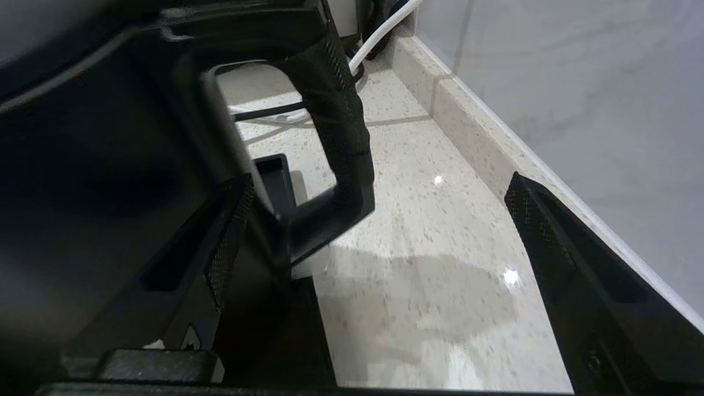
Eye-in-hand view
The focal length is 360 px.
For this image, is point (179, 218) less than 300mm away from the camera? Answer yes or no.
Yes
Please tell me the depth of point (132, 112) as seen from the camera. (Unit: mm) Tell me briefly.
98mm from the camera.
From this vantage point, how far off is point (65, 126) in mm? Answer in a sentence.
I'd say 88mm.
Give me the depth of point (638, 56). (Unit: mm) Tell me briefly.
Approximately 175mm.
How far is point (241, 224) to point (65, 126) in mm? Tell me briefly.
~50mm
Please identify which of point (402, 257) and point (525, 231) is nearest the camera. Answer in a sentence.
That would be point (525, 231).
Is point (241, 224) out past 46mm from the camera? Answer yes or no.
Yes
Checking: how far is point (402, 257) from point (179, 218) in mm? Tell me briefly.
Somewhere around 172mm.
